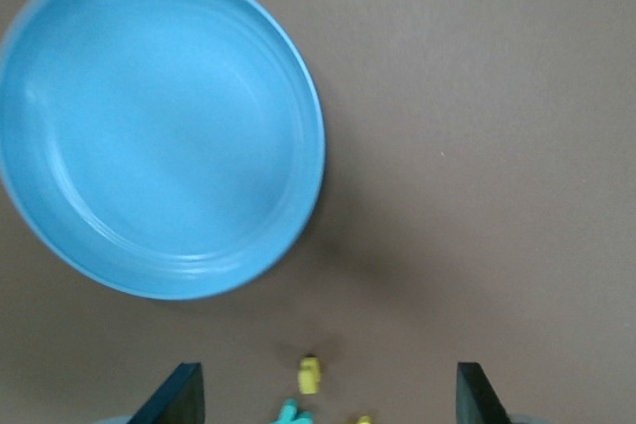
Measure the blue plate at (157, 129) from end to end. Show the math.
True size ≈ 19.9 cm
Opposite edges: (30, 2), (282, 253)
Apparent size = √((282 - 30)² + (253 - 2)²) = 356 px
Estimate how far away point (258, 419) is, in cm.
33.4
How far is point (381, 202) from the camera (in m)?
0.298
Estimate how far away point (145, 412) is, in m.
0.118
